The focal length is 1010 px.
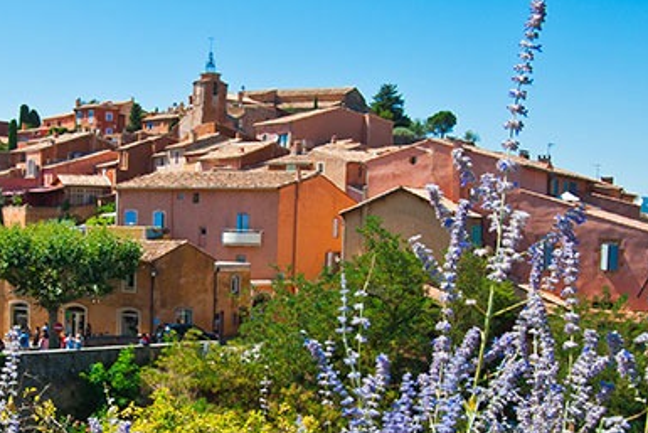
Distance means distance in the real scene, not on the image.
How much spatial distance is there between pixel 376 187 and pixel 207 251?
25.0 feet

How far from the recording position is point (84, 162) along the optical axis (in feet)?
220

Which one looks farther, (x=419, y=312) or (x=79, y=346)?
(x=79, y=346)

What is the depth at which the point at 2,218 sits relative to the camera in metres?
58.2

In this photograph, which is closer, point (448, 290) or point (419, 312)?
point (448, 290)

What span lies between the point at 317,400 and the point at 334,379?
56.0ft

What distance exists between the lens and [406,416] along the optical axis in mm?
4169

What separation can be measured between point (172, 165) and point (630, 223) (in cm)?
3260

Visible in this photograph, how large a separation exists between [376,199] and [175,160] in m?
28.0

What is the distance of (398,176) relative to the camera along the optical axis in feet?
139

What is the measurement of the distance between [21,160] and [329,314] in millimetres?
55378

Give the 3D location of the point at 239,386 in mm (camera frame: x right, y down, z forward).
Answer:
(-2082, 4216, 24736)

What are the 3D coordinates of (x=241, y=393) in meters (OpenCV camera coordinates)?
(-2.04, 4.39, 24.74)

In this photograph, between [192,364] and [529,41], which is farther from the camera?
[192,364]

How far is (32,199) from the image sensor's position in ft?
192

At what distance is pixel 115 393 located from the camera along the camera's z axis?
30.9 m

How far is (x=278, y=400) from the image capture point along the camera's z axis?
21467 millimetres

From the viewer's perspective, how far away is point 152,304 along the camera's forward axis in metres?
38.1

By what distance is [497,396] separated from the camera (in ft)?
15.0

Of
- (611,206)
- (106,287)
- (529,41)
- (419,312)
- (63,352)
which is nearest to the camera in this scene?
(529,41)

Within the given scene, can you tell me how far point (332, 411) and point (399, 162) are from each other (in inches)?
1027

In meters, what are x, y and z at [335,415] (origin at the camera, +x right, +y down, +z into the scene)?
(0.21, 3.49, 17.62)

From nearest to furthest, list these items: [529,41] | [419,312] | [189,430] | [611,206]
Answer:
[529,41]
[189,430]
[419,312]
[611,206]
